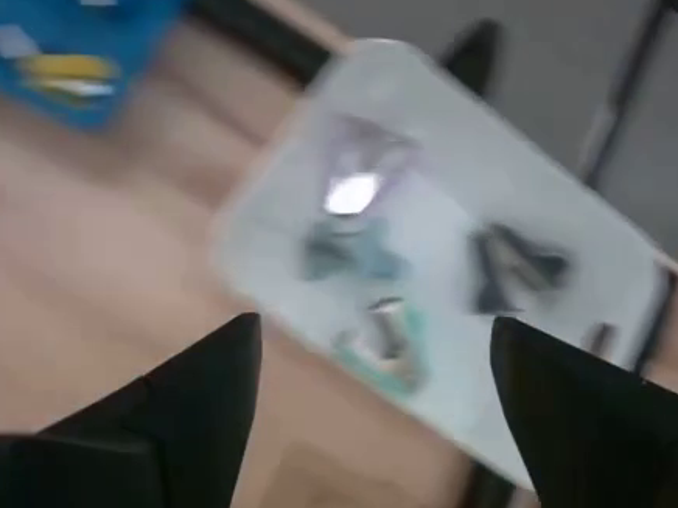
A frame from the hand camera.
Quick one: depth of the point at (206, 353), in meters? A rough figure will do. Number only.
0.08
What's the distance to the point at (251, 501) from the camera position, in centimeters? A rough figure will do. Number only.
27
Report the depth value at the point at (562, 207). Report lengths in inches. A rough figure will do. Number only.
10
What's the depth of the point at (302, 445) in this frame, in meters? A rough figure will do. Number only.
0.28
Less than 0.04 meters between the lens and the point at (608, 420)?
no
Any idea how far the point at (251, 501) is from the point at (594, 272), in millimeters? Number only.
222
